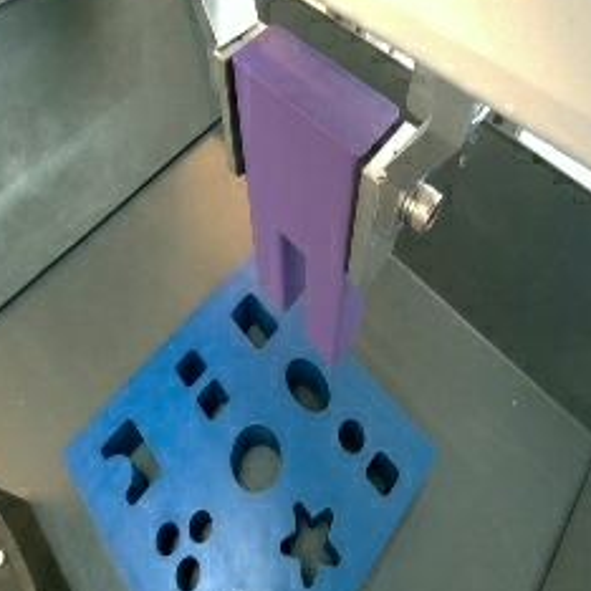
Prompt: Depth comparison between point [301, 483] and point [56, 299]: which is farther?
Response: point [56, 299]

Prompt: Say which is nearer to the lens: point [349, 425] or point [359, 567].
Response: point [359, 567]

Prompt: Looking at this photo, would you say point [18, 390] is nearer to the camera than point [99, 506]?
Response: no

Prompt: What's the distance from my viewpoint to point [294, 263] in inches? Round it.
Response: 7

Prompt: Judging from the image, how far is point [56, 299] from point [301, 483] in inches? Round it.
Response: 13

